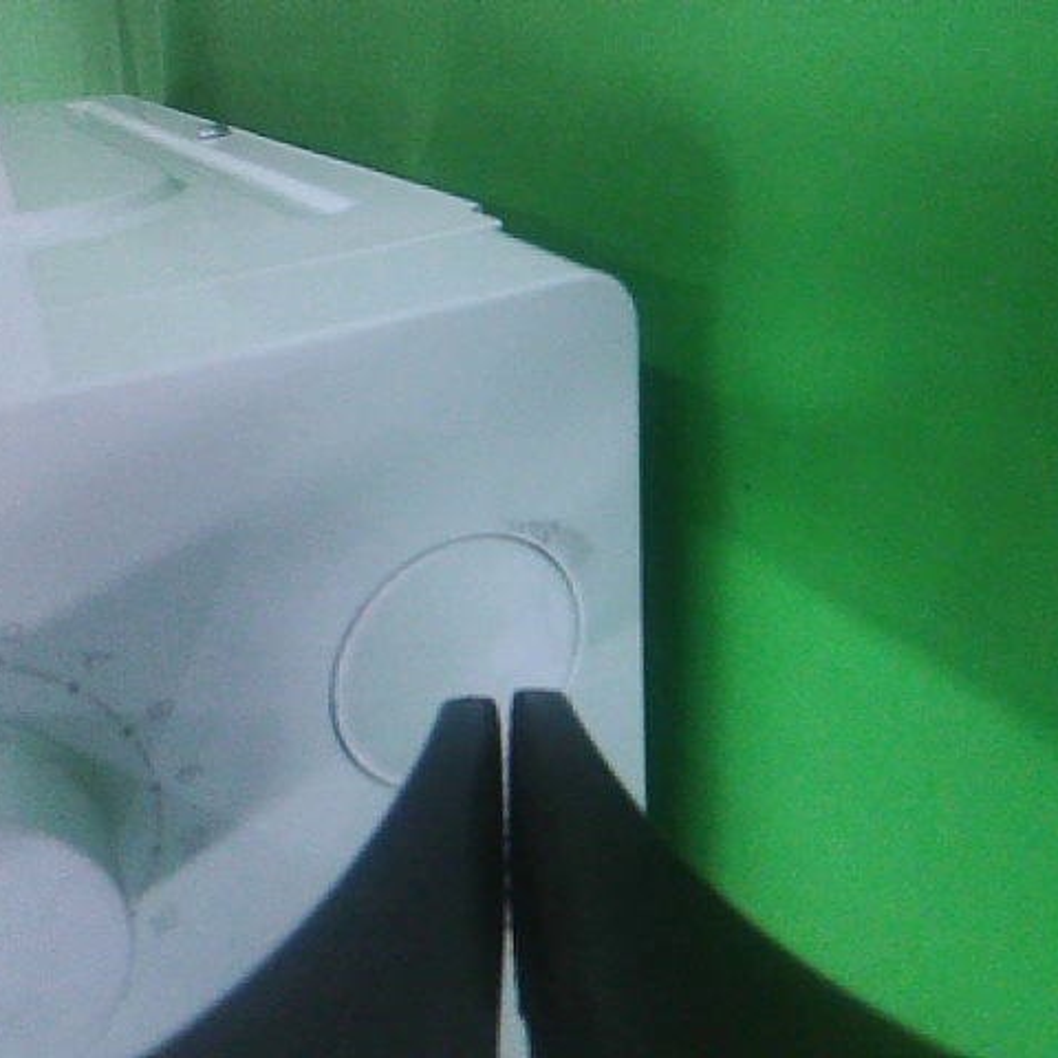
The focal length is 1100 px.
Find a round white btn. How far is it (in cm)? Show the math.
Pixel: (415, 640)
Opposite edges: (332, 710), (567, 579)
Size in the image = √((567 − 332)² + (710 − 579)²) = 269 px
Physical size ≈ 3.4 cm
Depth = focal length × physical size ÷ size in the image = 1100 × 3.4 ÷ 269 = 13.9 cm
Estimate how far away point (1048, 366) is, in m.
0.106
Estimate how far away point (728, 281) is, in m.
0.142
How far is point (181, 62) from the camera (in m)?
0.326
